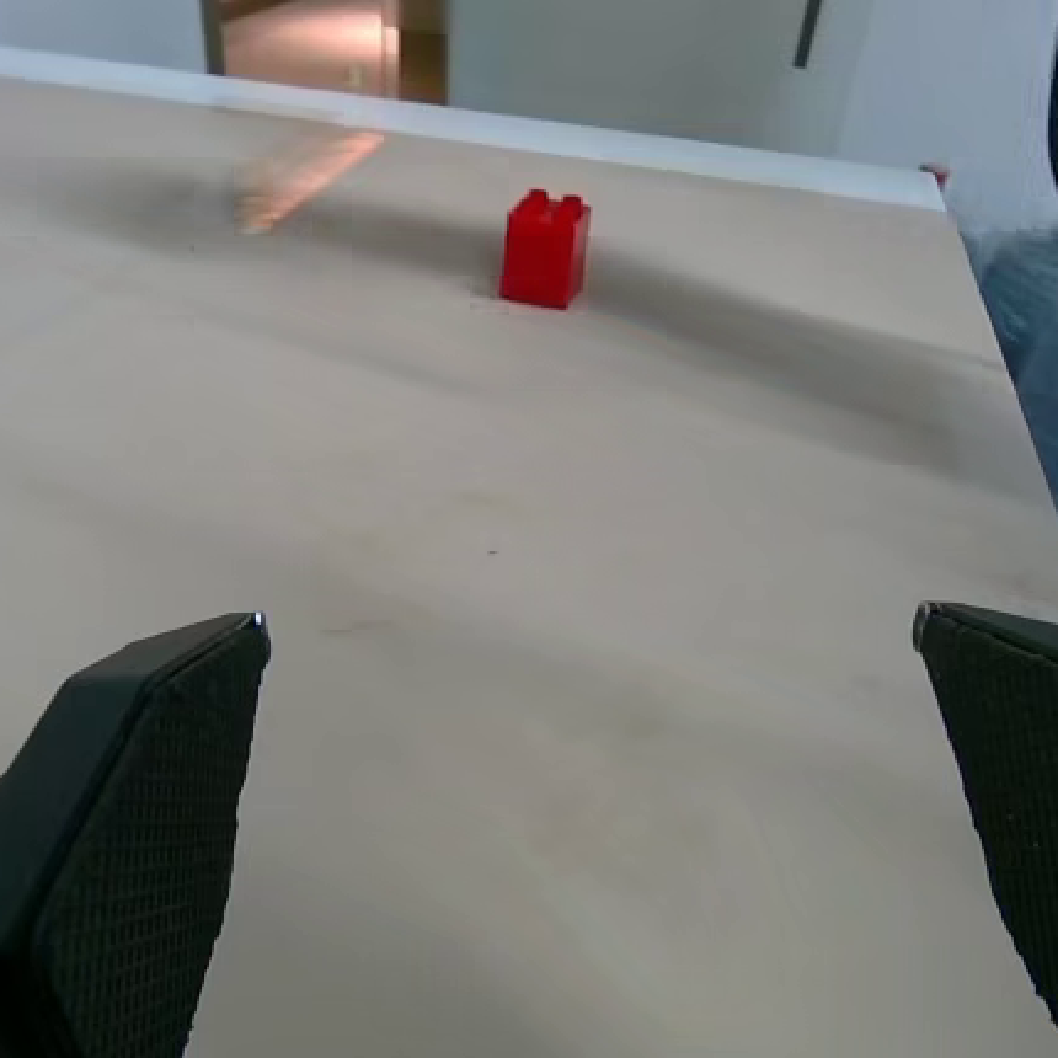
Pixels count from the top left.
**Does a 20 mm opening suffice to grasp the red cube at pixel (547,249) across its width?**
No.

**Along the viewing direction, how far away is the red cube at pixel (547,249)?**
~41.8 cm.

